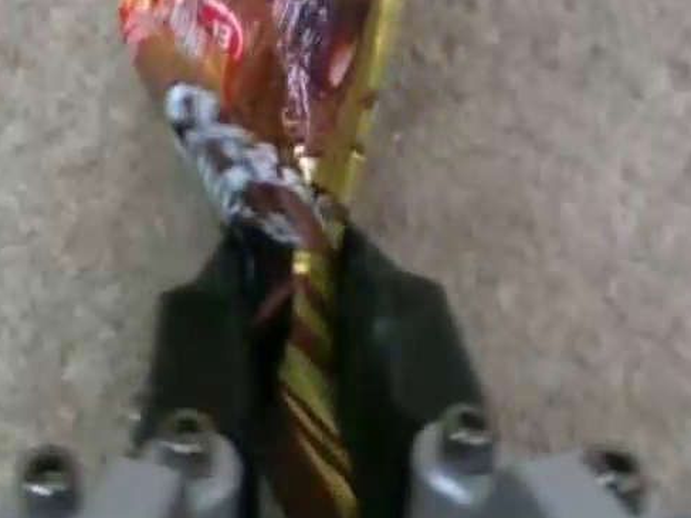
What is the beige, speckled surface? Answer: It looks like carpet.
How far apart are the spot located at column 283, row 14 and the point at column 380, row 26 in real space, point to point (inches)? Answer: 0.6 in
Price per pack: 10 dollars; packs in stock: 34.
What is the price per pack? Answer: 10 dollars
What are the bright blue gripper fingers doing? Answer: The fingers are black; they're holding wrappers.
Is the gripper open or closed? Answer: Closed
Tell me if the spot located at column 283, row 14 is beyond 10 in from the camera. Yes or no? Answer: no
